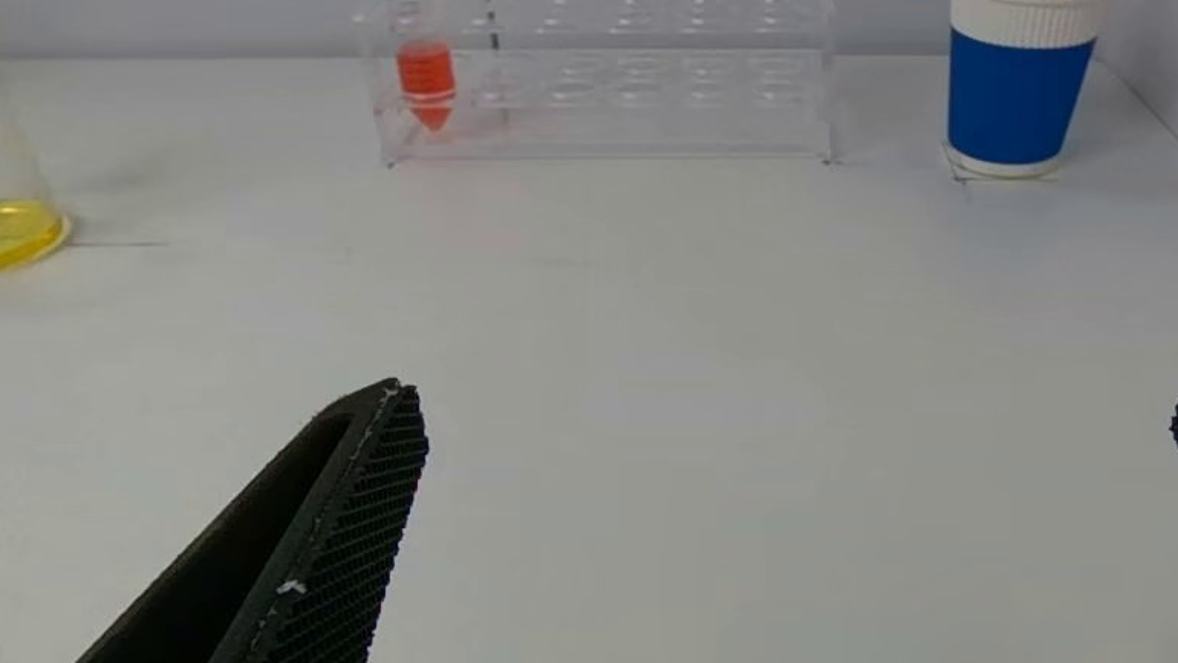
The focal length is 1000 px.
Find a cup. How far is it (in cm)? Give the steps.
Pixel: (1025, 34)
Edge pixels: (950, 65), (1086, 68)
Apparent size = √((1086 − 950)² + (68 − 65)²) = 136 px
Physical size ≈ 6.3 cm
Depth = focal length × physical size ÷ apparent size = 1000 × 6.3 ÷ 136 = 46.3 cm
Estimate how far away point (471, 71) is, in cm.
52.1
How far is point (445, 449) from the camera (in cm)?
34.0
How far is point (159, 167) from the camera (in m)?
0.523
